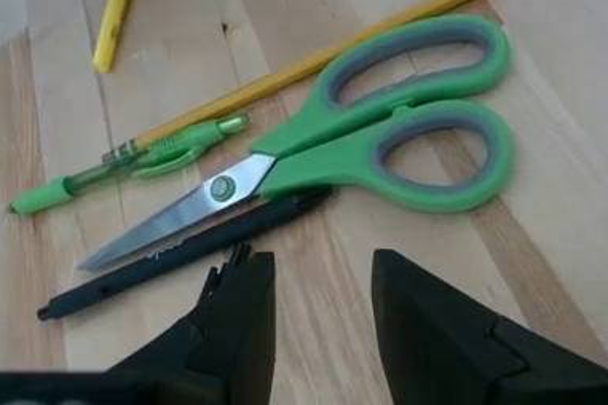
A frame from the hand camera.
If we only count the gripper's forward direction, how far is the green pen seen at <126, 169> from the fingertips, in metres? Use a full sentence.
To be level with the green pen seen at <126, 169>, the gripper must still advance 0.131 metres.
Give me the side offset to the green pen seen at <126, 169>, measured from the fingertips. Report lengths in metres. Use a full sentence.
The lateral move that lines the hand up with the green pen seen at <126, 169> is 0.082 metres to the left.
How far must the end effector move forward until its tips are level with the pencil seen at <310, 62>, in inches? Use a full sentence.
In the gripper's forward direction, the gap from the tips to the pencil seen at <310, 62> measures 4.8 inches.
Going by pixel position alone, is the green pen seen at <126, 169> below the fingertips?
No.
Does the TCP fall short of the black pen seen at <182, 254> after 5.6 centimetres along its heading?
Yes
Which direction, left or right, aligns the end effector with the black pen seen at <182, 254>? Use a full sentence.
The black pen seen at <182, 254> lies to the gripper's left.
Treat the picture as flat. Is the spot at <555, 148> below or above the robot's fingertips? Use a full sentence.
The spot at <555, 148> appears above the robot's fingertips in the picture.
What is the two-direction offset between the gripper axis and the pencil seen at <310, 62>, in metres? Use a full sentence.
Move the gripper 0.001 metres to the right and 0.031 metres up.
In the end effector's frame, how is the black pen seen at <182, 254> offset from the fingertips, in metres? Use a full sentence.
It's 0.050 metres to the left, 0.040 metres down and 0.088 metres forward in the gripper's frame.
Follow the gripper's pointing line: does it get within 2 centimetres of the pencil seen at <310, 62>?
No
